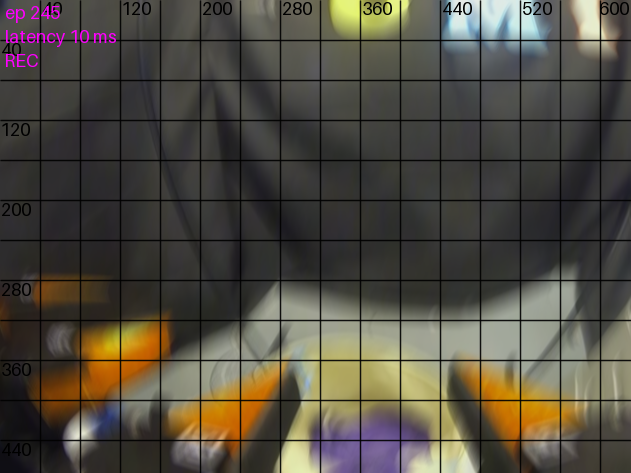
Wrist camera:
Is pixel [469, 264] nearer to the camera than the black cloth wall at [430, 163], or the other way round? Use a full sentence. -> Checking the black cloth wall at [430, 163] against pixel [469, 264], the one with less depth is the black cloth wall at [430, 163].
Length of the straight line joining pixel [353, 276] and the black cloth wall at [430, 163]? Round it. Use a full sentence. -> The estimated distance from the black cloth wall at [430, 163] to pixel [353, 276] is 68 centimeters.
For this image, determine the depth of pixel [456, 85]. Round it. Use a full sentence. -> The estimated depth of pixel [456, 85] from the camera is 76 centimeters.
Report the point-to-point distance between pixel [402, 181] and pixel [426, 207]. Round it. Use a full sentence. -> Taking depth into account, pixel [402, 181] and pixel [426, 207] are 14 centimeters apart.
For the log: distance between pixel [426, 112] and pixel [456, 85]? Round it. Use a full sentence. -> The straight-line distance between pixel [426, 112] and pixel [456, 85] is 14 centimeters.
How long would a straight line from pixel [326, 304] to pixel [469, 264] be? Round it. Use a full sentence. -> The vector from pixel [326, 304] to pixel [469, 264] has a length of 73 centimeters.
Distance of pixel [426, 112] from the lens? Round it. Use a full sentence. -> The camera sees pixel [426, 112] at a depth of 85 centimeters.
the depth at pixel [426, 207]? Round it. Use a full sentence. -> By my estimate, pixel [426, 207] is 103 centimeters from the camera.
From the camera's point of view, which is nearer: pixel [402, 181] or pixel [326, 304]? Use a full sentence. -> Looking at pixel [402, 181] and pixel [326, 304], the camera sits closer to pixel [402, 181].
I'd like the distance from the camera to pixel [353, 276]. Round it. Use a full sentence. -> The camera depth at pixel [353, 276] is 137 centimeters.
